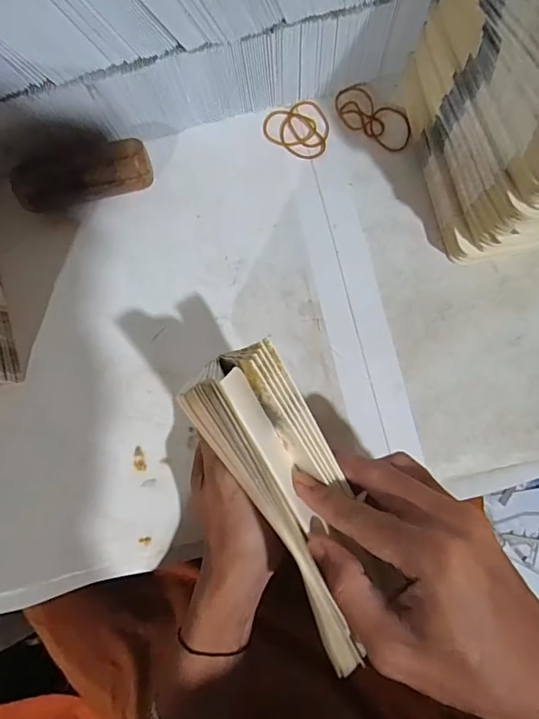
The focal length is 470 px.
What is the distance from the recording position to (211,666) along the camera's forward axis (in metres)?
0.295

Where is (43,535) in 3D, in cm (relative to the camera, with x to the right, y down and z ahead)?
(-17.2, 13.4, 35.6)

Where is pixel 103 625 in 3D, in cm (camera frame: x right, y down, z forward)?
(-15.4, 24.6, 43.3)

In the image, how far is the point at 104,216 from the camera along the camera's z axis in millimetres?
369

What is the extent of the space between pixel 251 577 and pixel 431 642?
0.118m

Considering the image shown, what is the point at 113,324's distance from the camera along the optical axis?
0.367 m

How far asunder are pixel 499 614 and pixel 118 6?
0.371 m

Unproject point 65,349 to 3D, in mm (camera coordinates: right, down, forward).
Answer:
(-159, -8, 365)

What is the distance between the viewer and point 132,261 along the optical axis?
0.368 meters

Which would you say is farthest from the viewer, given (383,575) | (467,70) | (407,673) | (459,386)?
(459,386)

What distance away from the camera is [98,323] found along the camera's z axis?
36.6cm

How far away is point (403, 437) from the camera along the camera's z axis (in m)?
0.349

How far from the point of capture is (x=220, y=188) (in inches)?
14.86

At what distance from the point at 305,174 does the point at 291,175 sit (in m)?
0.011

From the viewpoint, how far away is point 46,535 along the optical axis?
0.355 meters

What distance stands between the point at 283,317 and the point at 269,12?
0.655ft

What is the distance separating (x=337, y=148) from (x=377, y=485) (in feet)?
0.882

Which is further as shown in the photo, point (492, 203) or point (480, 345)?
point (480, 345)

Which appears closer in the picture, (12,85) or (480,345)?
(12,85)

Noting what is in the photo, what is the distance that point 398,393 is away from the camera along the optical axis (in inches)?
13.92

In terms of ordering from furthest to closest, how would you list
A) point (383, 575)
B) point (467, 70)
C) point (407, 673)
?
point (467, 70) > point (383, 575) > point (407, 673)

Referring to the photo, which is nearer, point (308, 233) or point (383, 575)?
point (383, 575)

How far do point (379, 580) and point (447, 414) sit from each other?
15.7 centimetres
